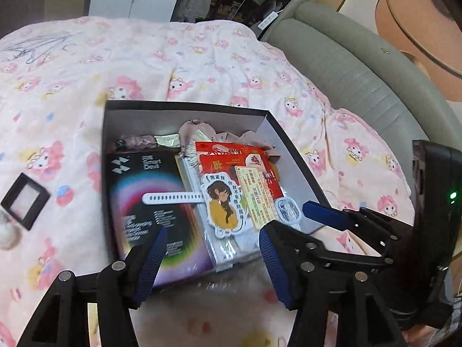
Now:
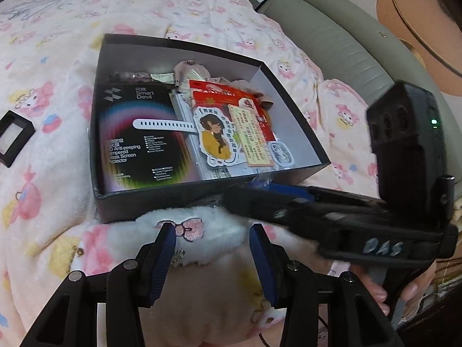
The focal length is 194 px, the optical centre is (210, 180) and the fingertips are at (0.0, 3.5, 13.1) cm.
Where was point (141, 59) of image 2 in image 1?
[146, 121]
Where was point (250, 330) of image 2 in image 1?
out of view
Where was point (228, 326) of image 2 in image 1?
out of view
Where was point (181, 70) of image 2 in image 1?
[186, 133]
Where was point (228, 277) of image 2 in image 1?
[229, 343]
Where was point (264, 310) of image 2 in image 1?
out of view
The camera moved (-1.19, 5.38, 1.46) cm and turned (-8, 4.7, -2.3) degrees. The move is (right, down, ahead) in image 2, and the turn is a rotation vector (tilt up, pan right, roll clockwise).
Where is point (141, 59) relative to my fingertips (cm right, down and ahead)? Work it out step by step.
In image 1: (146, 121)
Lens distortion: too large to triangulate
Depth: about 23.5 cm
Right of the camera: about -10.3 cm
Down from the camera: about -18.0 cm
From the fingertips = (right, down, depth) - fingertips = (-10.3, -18.0, 23.5) - (0.0, 3.5, 13.1) = (-10.3, -21.5, 10.4) cm
Between the fingers? no
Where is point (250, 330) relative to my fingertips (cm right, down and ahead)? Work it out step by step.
In image 1: out of view, so can't triangulate
Depth: about 11.8 cm
Right of the camera: about 3.1 cm
Down from the camera: about 11.9 cm
From the fingertips = (right, down, depth) - fingertips = (3.1, 11.9, 11.8) - (0.0, 3.5, 13.1) = (3.1, 8.4, -1.3) cm
Between the fingers? no
